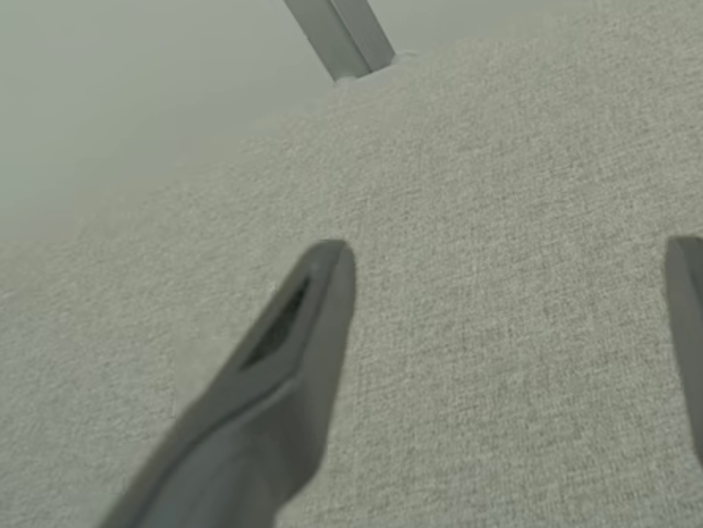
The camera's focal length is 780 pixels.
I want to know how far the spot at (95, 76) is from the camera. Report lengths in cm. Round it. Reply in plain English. Along the camera's viewing axis, the spot at (95, 76) is 83 centimetres out.
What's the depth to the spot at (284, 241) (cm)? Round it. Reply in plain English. Relative to the camera, the spot at (284, 241) sits at a depth of 33 centimetres.
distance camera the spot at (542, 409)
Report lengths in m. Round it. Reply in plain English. The spot at (542, 409) appears at a camera distance of 0.21 metres.
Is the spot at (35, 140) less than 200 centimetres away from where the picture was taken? Yep
